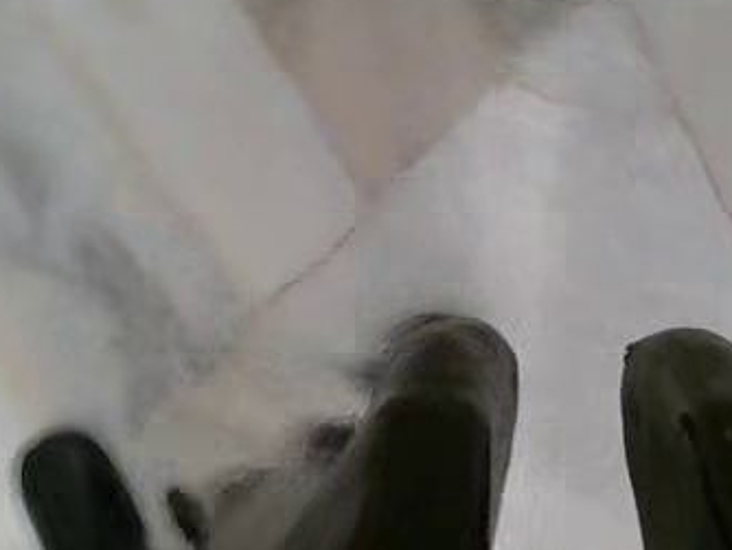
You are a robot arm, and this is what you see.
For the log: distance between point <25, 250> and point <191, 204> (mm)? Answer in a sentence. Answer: I'd say 127 millimetres.
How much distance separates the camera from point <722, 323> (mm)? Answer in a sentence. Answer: That's 623 millimetres.
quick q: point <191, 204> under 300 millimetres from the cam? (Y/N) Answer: N
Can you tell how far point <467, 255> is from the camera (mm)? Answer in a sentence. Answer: The depth is 643 millimetres.
